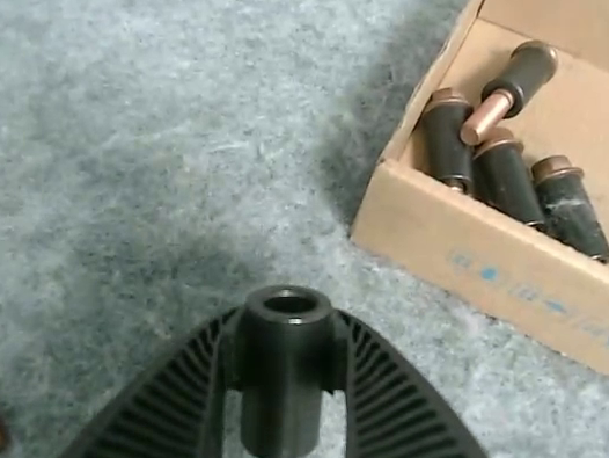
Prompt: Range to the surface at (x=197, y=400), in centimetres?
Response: I'd say 9.4 cm.

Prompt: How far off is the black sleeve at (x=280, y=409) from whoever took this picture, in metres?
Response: Estimated at 0.116 m.

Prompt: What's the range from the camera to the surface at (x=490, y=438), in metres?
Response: Its depth is about 0.162 m.

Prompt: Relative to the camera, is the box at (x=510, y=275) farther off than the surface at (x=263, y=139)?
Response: no

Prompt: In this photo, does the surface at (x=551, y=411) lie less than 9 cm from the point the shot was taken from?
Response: no

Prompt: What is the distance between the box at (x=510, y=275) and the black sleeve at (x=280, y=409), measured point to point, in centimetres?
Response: Approximately 8.2 cm.

